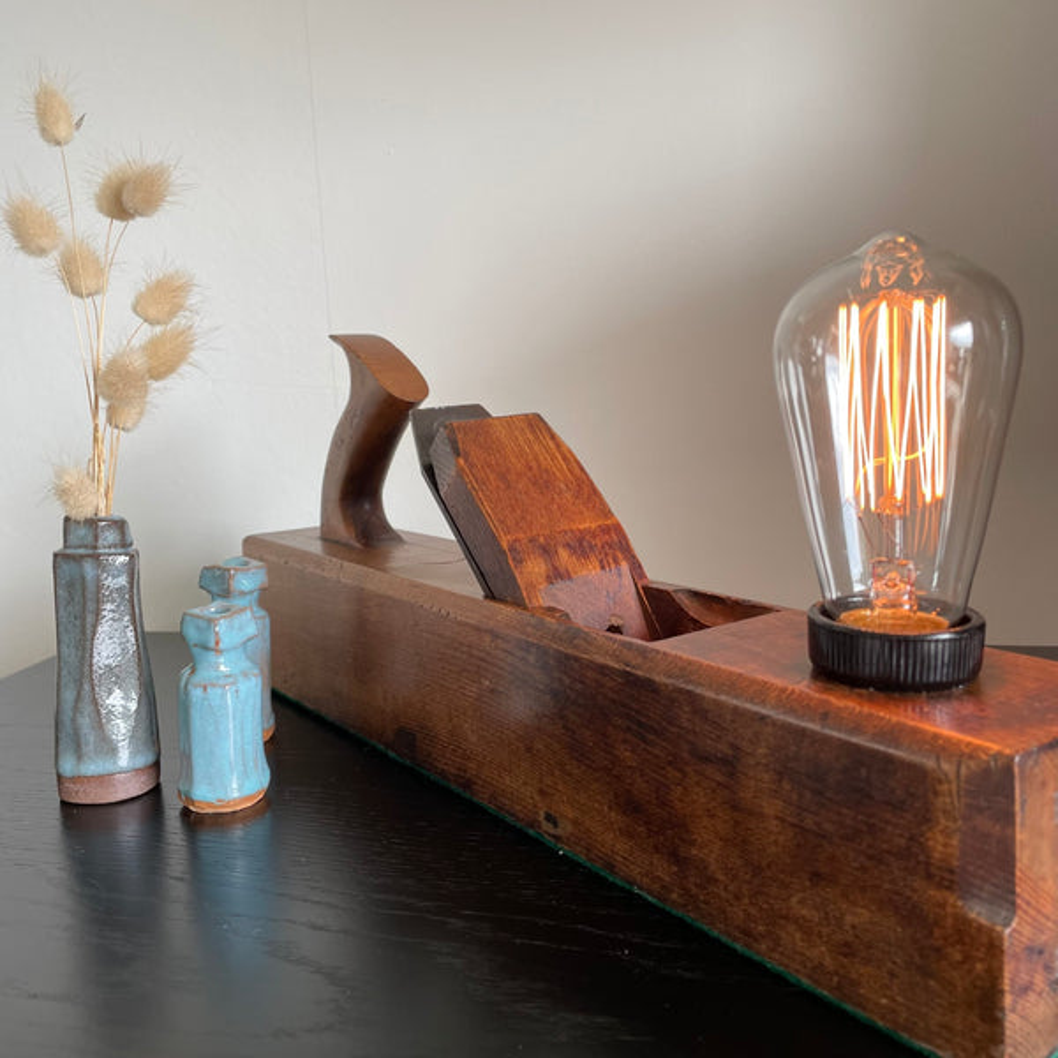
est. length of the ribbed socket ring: 4.3 cm
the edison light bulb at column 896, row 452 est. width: 5.6 cm
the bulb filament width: 2.9 cm
